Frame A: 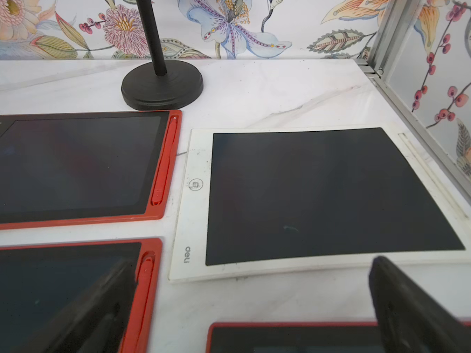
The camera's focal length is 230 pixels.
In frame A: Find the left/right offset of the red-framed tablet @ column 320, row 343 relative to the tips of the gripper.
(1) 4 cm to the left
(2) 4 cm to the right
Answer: (2) 4 cm to the right
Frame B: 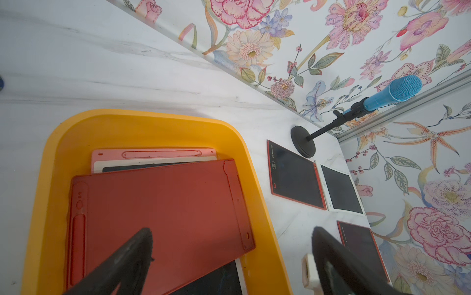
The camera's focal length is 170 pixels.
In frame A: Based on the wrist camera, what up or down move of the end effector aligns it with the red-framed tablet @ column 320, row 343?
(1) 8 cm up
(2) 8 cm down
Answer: (2) 8 cm down
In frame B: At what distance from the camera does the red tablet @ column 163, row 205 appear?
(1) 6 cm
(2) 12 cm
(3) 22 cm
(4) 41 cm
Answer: (3) 22 cm
